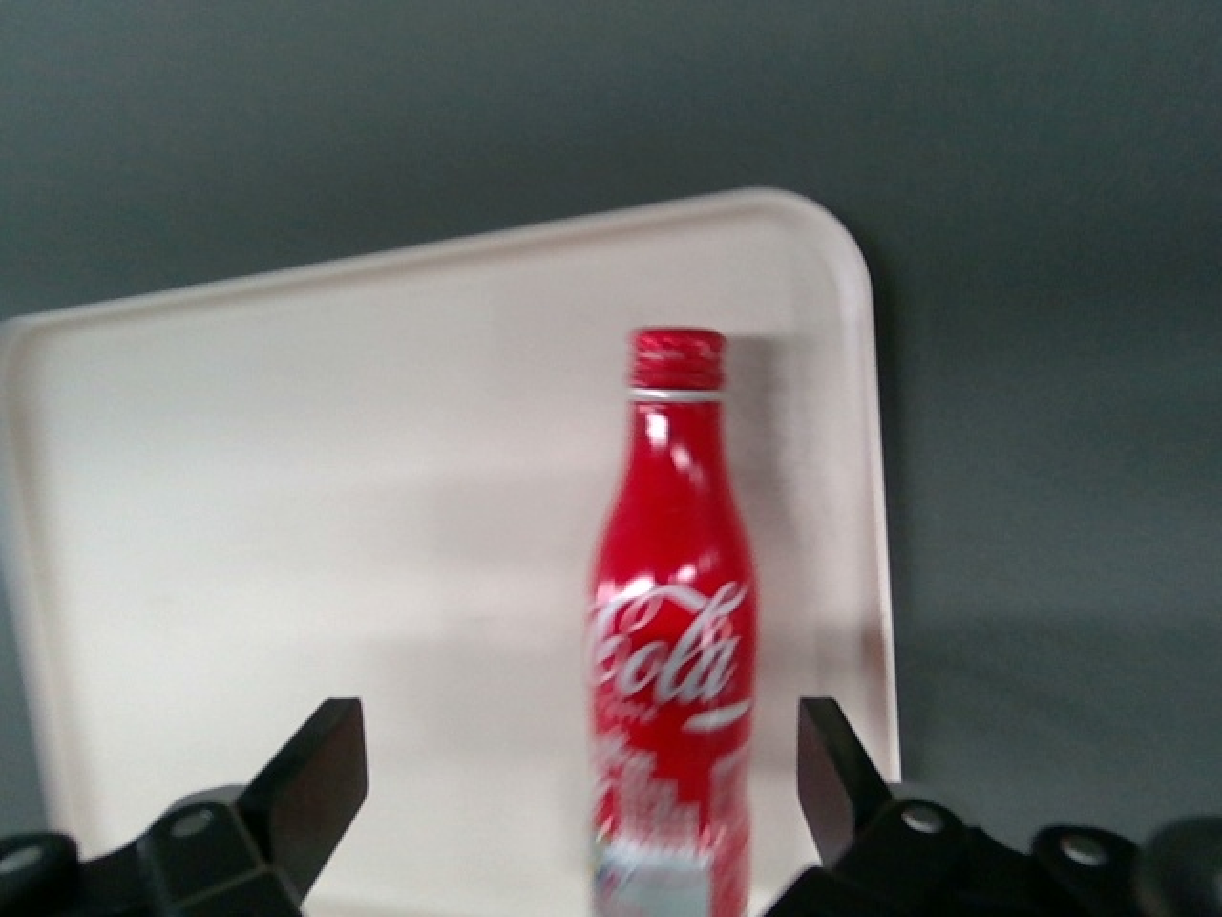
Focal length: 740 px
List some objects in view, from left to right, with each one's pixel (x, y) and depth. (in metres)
1. white plastic tray: [384, 480]; 0.296 m
2. red coca-cola bottle: [673, 616]; 0.213 m

